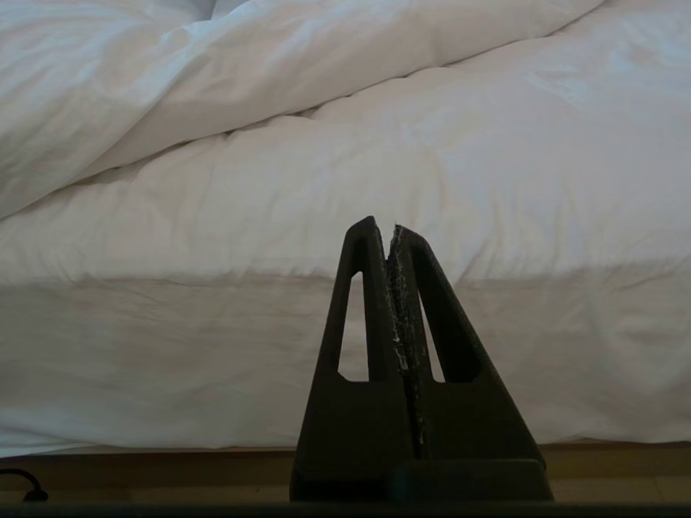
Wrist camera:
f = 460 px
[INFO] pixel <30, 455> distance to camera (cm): 49
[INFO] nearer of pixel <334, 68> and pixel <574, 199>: pixel <574, 199>
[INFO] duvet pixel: <396, 158>
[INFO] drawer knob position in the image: Not in the image
